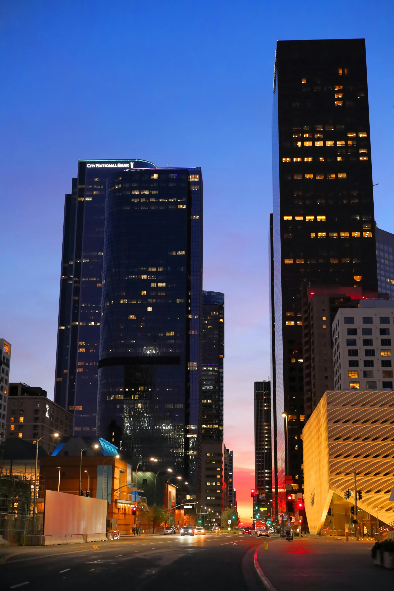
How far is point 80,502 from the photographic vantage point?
61594mm

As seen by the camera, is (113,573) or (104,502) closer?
(113,573)

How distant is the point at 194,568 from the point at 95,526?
4332cm

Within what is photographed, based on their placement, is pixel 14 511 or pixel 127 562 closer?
pixel 127 562

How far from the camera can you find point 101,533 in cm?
7125

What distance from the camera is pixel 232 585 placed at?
2195cm

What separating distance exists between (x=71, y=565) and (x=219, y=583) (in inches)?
367

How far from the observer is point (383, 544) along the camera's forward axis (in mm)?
32031

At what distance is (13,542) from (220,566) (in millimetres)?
26811

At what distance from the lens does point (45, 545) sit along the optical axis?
51.5m

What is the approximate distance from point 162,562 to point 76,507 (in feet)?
100.0

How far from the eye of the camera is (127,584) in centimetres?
2156

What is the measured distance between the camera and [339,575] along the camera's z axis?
25.8 m

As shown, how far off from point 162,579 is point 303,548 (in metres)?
34.4

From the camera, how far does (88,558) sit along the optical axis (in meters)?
34.8

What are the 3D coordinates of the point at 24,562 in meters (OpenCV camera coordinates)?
(-8.27, 12.79, 30.70)

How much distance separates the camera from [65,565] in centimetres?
2925

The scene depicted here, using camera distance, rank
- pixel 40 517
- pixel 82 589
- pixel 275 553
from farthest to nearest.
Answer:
pixel 40 517 > pixel 275 553 > pixel 82 589

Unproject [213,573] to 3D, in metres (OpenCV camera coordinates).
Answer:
(0.67, 11.40, 26.27)

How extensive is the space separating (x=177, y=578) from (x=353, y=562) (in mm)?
14987

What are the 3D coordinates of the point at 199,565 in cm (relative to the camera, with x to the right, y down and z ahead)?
(11, 1300, 3092)

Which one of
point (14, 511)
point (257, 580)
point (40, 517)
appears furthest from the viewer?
point (14, 511)

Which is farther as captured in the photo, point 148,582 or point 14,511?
point 14,511
